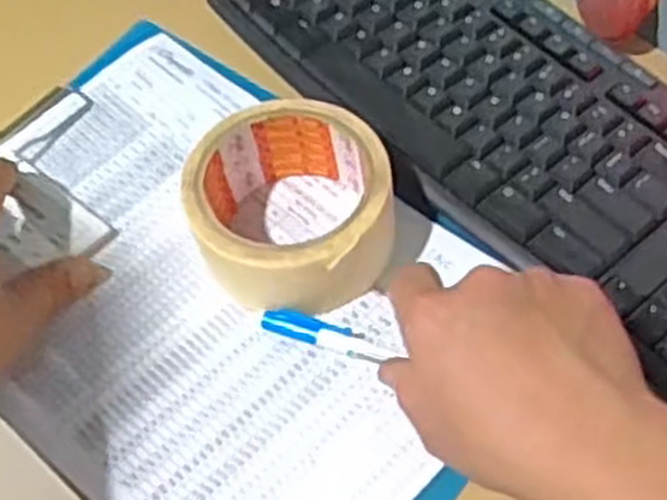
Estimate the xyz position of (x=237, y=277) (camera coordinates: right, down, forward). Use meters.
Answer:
(-0.045, 0.015, 0.485)

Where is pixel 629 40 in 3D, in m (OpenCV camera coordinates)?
(0.171, -0.119, 0.547)

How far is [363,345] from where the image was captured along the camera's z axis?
456 millimetres

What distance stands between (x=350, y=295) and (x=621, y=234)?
137 millimetres

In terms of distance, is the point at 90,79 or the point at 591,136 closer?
the point at 591,136

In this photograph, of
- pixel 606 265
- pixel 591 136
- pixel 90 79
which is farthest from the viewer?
pixel 90 79

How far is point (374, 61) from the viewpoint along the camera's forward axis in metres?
0.543

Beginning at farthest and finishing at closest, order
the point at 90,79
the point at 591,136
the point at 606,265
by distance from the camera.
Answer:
the point at 90,79
the point at 591,136
the point at 606,265

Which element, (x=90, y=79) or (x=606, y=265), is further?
(x=90, y=79)

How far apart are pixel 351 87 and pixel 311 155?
0.164 feet

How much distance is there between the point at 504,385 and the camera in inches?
13.57

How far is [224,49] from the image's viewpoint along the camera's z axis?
0.567 m

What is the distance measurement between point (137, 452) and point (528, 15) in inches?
12.56

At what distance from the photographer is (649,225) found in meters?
0.462

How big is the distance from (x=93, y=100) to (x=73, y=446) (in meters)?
0.206

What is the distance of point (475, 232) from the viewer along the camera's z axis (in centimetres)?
48.3

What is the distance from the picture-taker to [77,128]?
0.556 m

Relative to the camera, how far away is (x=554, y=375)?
340 mm

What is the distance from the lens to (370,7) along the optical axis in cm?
56.5

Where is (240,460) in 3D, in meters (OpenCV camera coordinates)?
(-0.040, 0.096, 0.438)

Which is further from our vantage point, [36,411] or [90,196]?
[90,196]

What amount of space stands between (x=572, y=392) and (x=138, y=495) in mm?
205

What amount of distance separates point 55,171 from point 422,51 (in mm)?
207
